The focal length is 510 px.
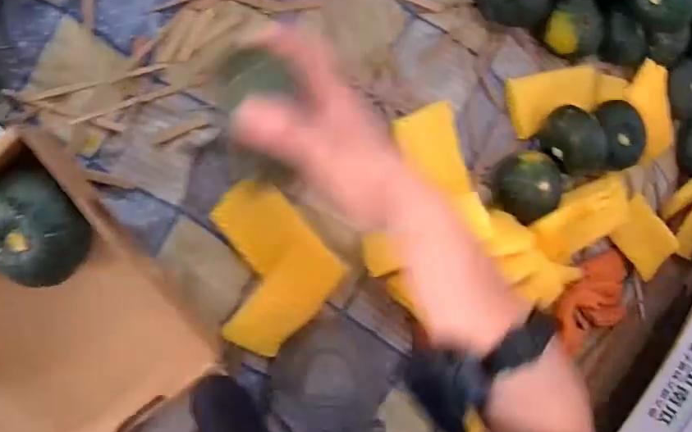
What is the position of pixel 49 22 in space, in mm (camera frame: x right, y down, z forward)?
(-273, -178, 385)

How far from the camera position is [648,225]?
603 millimetres

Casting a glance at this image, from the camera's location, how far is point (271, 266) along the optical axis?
1.530ft

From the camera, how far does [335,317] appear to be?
51.5 centimetres

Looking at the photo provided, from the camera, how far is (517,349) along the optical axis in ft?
0.986

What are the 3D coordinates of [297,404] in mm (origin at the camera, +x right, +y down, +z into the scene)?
(-43, 178, 451)

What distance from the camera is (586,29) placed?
1.672 ft

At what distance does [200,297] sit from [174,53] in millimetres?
233

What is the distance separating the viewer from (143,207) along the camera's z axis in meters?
0.444

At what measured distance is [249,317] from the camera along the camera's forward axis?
0.468m

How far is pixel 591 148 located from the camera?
0.496 metres

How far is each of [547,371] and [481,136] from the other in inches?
11.80

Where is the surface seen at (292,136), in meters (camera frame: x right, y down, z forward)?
(-0.029, -0.044, 0.276)

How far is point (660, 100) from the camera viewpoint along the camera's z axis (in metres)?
0.558
